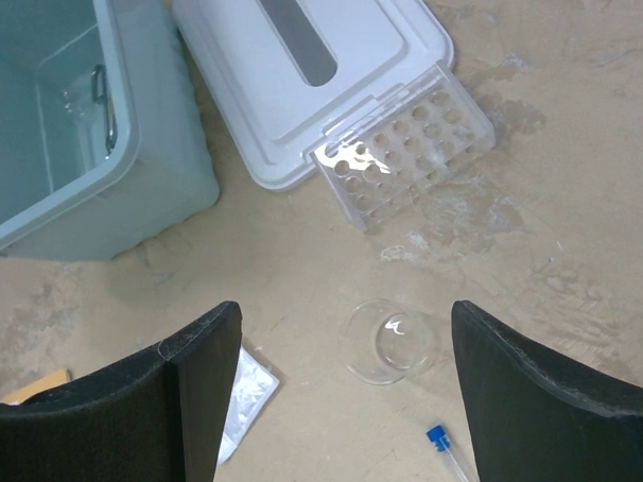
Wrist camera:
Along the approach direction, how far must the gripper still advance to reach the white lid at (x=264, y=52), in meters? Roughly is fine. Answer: 0.36 m.
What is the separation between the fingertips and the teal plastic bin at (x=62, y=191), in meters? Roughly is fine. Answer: 0.28 m.
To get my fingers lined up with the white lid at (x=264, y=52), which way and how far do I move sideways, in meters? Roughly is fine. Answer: Left: 0.08 m.
